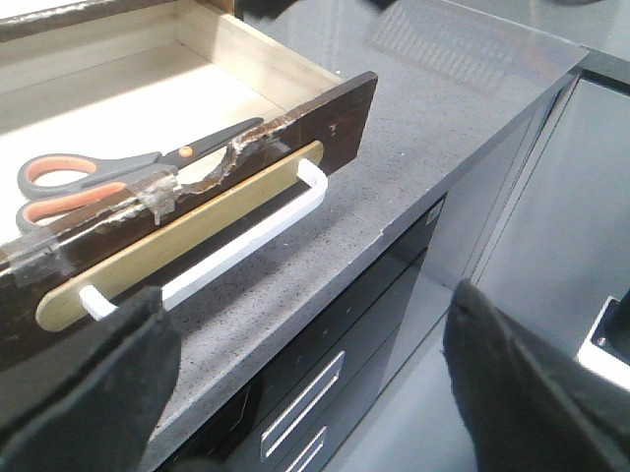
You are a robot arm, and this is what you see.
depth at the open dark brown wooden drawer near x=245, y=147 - 27.3 cm
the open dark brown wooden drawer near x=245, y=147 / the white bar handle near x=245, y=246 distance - 5.6 cm
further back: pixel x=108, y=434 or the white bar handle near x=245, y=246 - the white bar handle near x=245, y=246
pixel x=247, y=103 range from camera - 41.3 cm
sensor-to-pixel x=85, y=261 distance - 22.5 cm
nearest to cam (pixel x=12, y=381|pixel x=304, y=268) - pixel x=12, y=381
